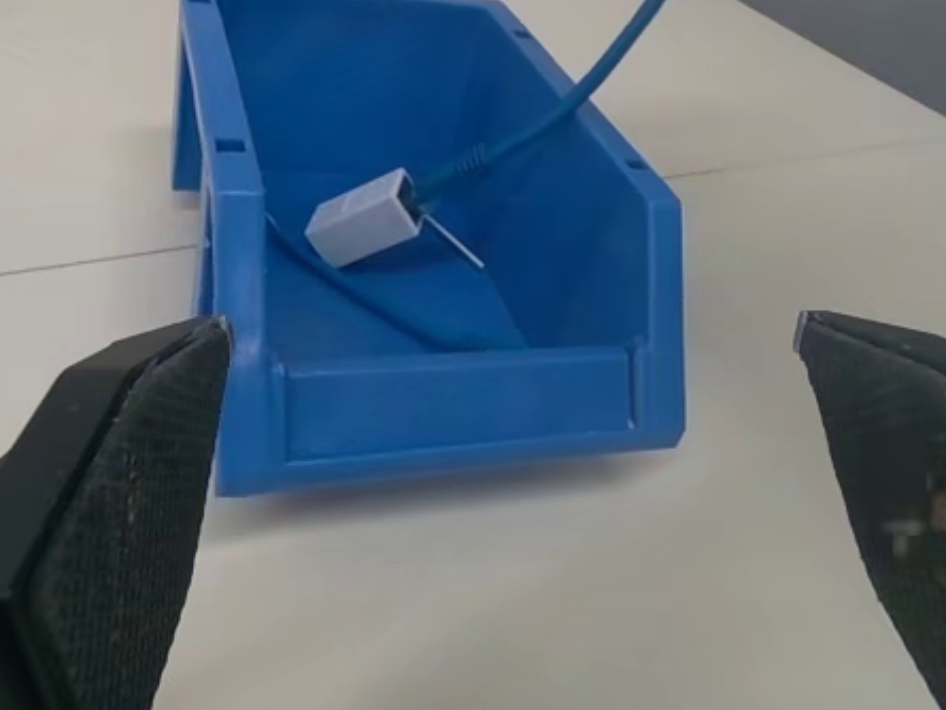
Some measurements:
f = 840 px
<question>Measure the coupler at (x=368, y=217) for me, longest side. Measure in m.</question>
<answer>0.039 meters.</answer>
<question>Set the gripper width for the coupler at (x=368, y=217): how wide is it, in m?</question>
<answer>0.023 meters.</answer>
